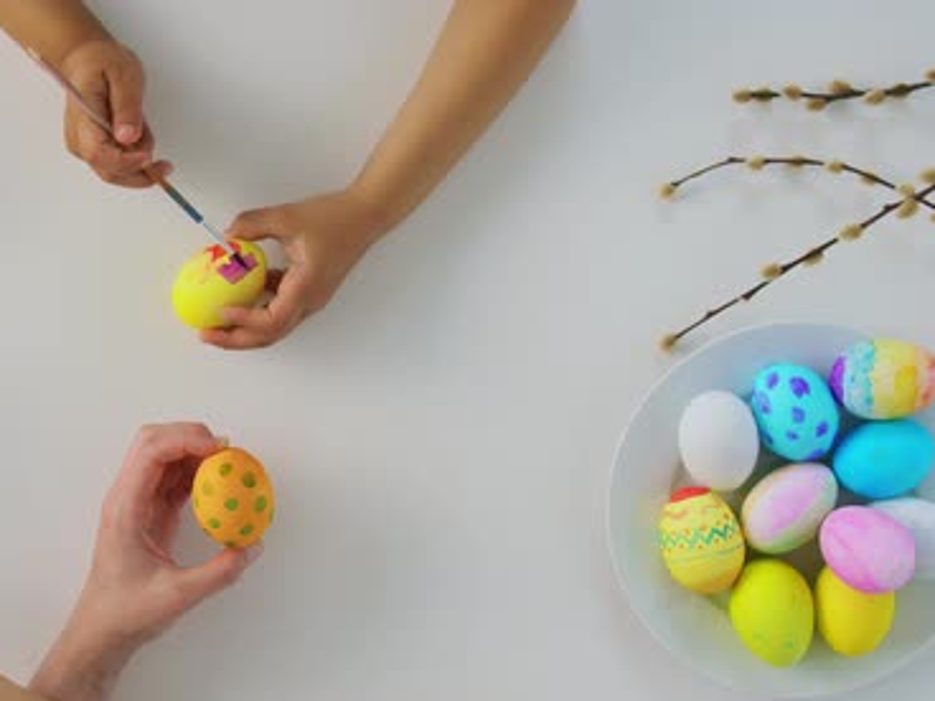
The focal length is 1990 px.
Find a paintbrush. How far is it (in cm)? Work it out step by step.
Location: (148, 168)
Endpoints: (26, 49), (247, 267)
Apparent size = sqrt((247 - 26)**2 + (267 - 49)**2) = 310 px
Physical size ~ 15.9 cm
Distance = focal length * physical size / apparent size = 1990 * 15.9 / 310 = 102.1 cm
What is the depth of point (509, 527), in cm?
110.0
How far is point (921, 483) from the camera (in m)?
1.07
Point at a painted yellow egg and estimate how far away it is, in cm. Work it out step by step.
Location: (773, 613)
Endpoints: (760, 560), (786, 666)
Apparent size = sqrt((786 - 760)**2 + (666 - 560)**2) = 109 px
Physical size ~ 5.8 cm
Distance = focal length * physical size / apparent size = 1990 * 5.8 / 109 = 105.9 cm
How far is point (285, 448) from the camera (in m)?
1.09
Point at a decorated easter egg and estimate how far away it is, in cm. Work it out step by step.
Location: (702, 542)
Endpoints: (684, 488), (717, 590)
Apparent size = sqrt((717 - 684)**2 + (590 - 488)**2) = 107 px
Physical size ~ 5.6 cm
Distance = focal length * physical size / apparent size = 1990 * 5.6 / 107 = 104.1 cm
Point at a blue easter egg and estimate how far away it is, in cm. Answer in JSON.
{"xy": [885, 458], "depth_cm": 102.9}
